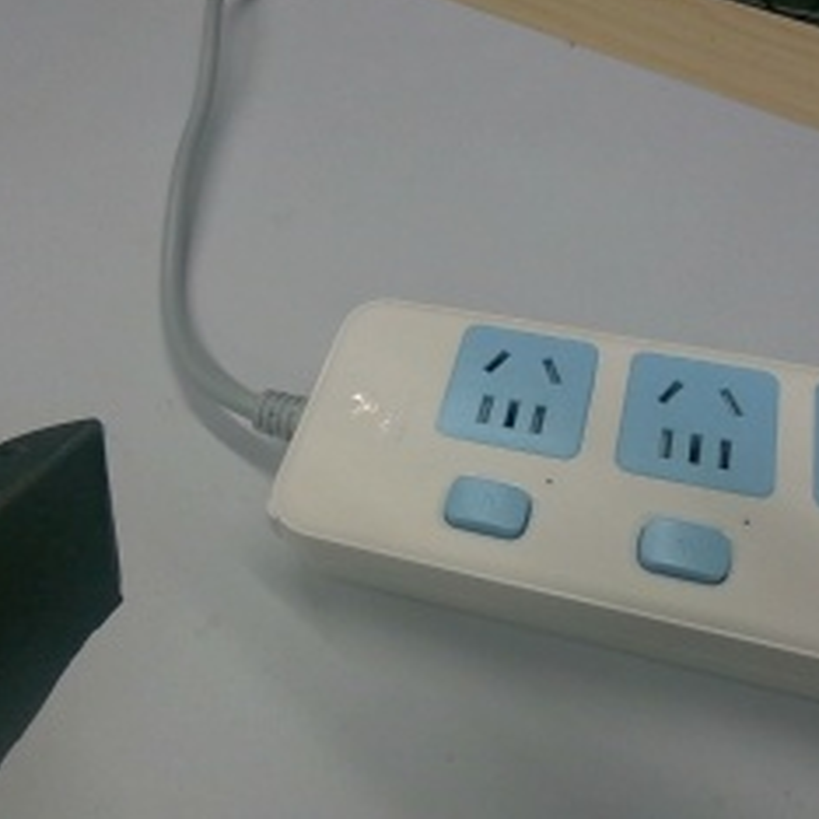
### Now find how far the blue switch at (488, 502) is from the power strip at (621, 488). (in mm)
30 millimetres.

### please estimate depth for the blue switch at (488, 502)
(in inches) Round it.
7 inches.

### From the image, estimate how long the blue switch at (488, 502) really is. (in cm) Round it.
2 centimetres.

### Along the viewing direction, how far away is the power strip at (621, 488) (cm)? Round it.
17 centimetres.

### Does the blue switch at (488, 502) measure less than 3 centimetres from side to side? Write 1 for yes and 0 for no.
1

